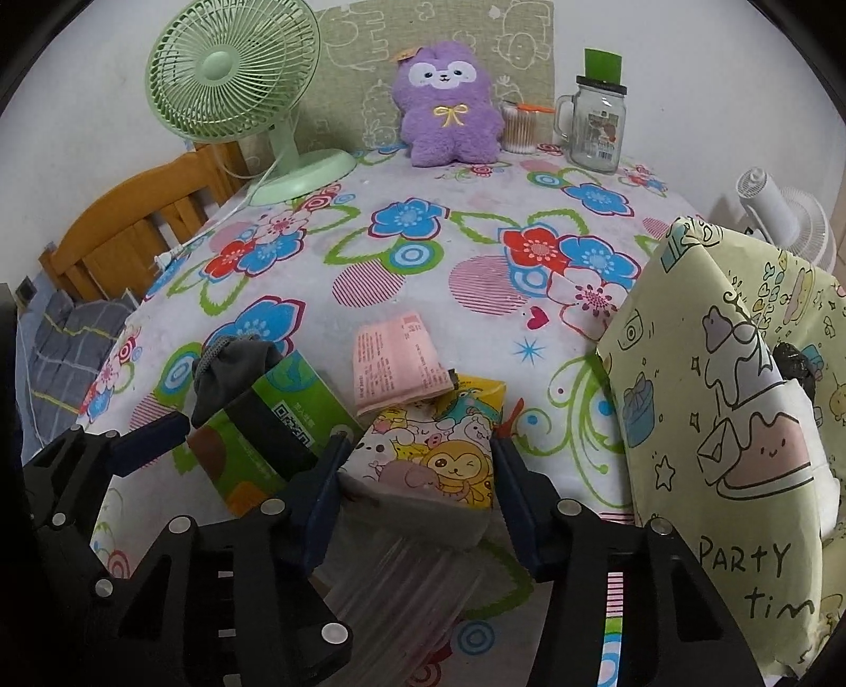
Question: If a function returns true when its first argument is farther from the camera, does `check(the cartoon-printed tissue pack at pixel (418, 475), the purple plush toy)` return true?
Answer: no

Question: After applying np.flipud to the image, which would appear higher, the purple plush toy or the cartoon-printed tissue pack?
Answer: the cartoon-printed tissue pack

